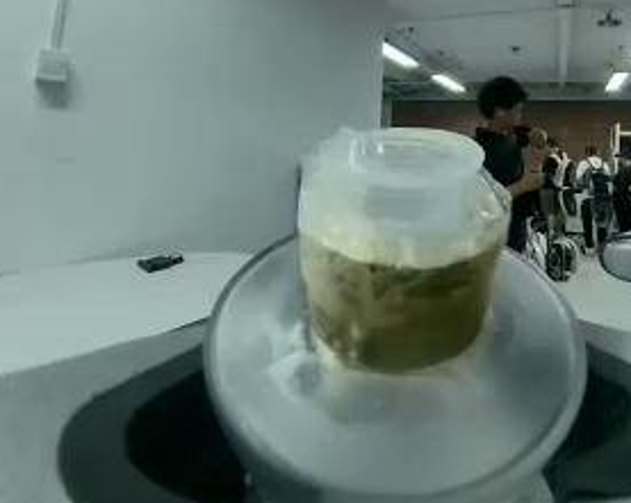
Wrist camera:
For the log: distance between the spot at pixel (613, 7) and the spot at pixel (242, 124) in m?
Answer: 3.17 m.
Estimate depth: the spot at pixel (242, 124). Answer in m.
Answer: 1.43 m.
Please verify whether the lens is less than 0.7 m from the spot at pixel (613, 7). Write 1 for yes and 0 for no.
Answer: 0
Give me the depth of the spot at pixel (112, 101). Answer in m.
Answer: 1.00 m.
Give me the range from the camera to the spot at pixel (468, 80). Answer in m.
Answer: 4.38 m.
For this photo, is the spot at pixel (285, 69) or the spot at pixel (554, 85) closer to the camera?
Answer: The spot at pixel (285, 69).
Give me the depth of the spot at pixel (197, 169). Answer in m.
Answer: 1.33 m.
